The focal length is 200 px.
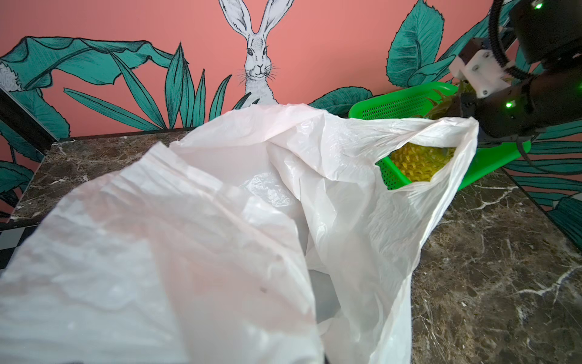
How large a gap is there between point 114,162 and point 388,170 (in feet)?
1.96

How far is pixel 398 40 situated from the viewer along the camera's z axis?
526 millimetres

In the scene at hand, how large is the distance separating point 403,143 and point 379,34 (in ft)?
1.37

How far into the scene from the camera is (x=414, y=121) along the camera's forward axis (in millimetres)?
234

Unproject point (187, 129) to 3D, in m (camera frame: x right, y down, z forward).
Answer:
(-0.264, -0.118, 0.545)

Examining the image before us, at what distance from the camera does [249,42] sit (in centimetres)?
45.3

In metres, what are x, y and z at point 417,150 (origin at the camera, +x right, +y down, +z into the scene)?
(0.247, -0.045, 0.382)

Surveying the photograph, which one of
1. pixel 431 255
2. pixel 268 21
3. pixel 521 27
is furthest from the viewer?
pixel 268 21

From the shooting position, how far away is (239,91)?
53.3cm

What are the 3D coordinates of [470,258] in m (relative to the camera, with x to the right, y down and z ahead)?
(0.365, 0.151, 0.401)

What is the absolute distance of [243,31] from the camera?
1.428ft

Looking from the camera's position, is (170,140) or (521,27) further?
(170,140)

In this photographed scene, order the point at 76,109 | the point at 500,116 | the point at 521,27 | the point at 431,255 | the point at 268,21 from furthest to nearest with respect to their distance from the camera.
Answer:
1. the point at 76,109
2. the point at 268,21
3. the point at 431,255
4. the point at 500,116
5. the point at 521,27

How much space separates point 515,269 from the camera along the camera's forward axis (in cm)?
39.5

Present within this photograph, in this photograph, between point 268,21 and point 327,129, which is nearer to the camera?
point 327,129

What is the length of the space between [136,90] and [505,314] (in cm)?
84.0

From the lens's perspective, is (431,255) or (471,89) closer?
(471,89)

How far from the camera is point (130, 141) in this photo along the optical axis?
500 mm

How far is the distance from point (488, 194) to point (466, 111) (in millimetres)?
351

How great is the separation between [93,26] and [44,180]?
31.3 centimetres

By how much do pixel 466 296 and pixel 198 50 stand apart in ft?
2.26

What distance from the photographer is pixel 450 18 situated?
0.51 meters

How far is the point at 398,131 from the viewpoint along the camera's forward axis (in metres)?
0.24
